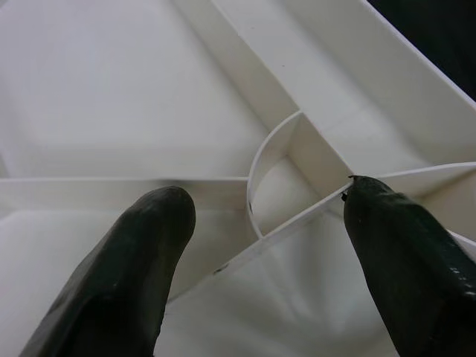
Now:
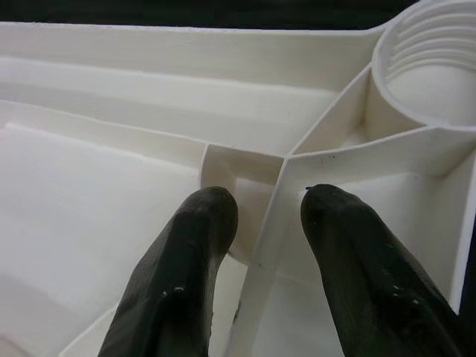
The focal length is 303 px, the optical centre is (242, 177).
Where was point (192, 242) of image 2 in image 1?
on the gripper
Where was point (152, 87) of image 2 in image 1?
out of view
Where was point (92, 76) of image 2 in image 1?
out of view
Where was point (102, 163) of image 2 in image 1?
out of view
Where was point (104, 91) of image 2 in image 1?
out of view
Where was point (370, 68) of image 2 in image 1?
out of view
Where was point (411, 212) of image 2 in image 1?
out of view
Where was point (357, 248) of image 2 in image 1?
on the gripper
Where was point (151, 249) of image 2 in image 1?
on the gripper
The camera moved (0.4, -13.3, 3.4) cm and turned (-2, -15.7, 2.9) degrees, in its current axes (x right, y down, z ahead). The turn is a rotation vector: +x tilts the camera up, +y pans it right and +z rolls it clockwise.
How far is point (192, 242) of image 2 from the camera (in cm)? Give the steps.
In image 1: it moves with the camera, so can't triangulate
Estimated depth ≈ 6.5 cm
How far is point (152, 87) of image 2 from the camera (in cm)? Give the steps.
In image 1: out of view, so can't triangulate
Estimated depth ≈ 17.8 cm
